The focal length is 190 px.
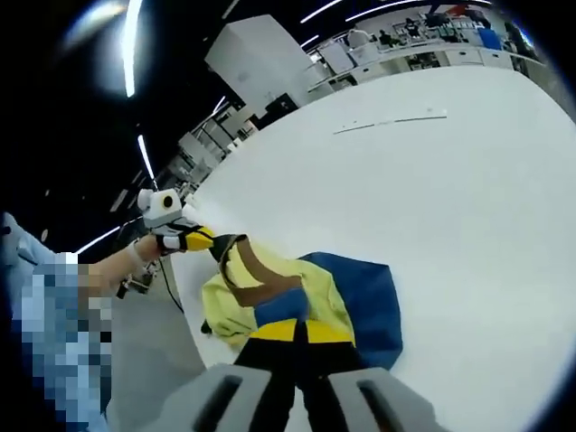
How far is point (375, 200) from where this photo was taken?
0.23 metres

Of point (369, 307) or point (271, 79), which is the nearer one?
point (369, 307)

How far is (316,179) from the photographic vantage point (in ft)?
1.17

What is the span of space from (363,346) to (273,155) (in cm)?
63.2

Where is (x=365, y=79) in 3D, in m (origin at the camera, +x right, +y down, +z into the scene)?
(0.860, -1.609, 1.660)

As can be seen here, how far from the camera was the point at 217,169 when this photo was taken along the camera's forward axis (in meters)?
1.50

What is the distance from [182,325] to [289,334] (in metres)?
0.37

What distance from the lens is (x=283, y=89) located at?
238.9 cm

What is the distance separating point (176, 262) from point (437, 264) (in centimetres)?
77.2

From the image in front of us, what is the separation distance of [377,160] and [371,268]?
0.20m

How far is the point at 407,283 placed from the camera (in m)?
0.14

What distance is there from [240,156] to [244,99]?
8.333ft

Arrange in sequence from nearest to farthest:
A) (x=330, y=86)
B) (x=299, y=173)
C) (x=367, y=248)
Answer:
(x=367, y=248) → (x=299, y=173) → (x=330, y=86)

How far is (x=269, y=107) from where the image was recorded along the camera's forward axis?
254.4 cm

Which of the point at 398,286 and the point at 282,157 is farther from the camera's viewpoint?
the point at 282,157

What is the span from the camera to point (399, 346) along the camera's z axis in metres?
0.10

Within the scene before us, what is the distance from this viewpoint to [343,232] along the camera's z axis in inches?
8.99

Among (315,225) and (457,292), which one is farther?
(315,225)

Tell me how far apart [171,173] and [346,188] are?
613.7 cm

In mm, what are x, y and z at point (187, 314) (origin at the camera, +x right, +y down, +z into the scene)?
(-229, 215, 341)

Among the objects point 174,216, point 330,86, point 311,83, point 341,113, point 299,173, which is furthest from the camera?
point 330,86

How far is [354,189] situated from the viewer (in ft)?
0.88

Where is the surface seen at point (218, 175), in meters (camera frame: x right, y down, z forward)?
(-0.476, -0.280, 1.225)
